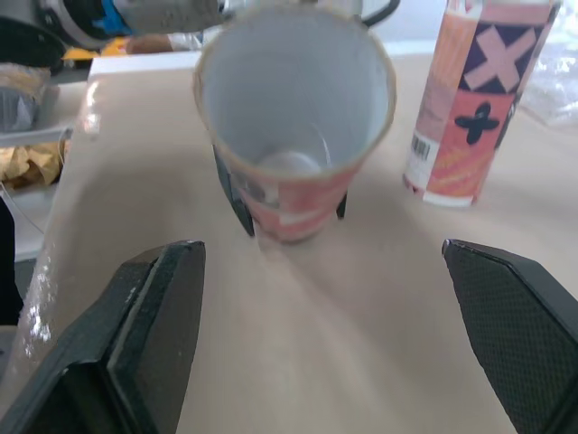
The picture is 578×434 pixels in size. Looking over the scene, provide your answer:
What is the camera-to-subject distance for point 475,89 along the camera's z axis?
0.761ft

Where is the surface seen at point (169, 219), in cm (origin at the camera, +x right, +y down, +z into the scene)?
(-9.0, 0.1, 26.3)

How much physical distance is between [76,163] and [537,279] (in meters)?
0.365

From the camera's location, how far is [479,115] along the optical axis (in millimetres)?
240

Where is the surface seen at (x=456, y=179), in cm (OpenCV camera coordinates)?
(12.9, -3.0, 27.4)

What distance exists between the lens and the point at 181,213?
0.269m

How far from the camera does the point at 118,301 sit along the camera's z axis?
2.47 inches

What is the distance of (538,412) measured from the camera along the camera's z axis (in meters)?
0.064

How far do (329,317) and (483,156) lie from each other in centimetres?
16.9

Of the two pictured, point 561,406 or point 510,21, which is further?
point 510,21

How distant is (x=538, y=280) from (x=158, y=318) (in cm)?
7.2

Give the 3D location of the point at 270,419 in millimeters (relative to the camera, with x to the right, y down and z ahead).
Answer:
(-9, 88, 154)

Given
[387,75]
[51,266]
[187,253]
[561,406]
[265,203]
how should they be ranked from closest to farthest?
[561,406] < [187,253] < [387,75] < [265,203] < [51,266]

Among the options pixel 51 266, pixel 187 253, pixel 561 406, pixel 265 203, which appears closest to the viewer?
pixel 561 406

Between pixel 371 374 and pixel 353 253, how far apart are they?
0.286 feet

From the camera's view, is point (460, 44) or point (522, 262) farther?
point (460, 44)

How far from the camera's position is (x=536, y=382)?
6.5 centimetres

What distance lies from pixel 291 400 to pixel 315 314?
0.165 feet

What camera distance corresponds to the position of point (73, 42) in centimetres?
27.7

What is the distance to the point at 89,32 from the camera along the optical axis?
10.55 inches

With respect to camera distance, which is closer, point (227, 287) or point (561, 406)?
point (561, 406)

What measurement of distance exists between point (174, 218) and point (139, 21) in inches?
5.86

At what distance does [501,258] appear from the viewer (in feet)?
0.249
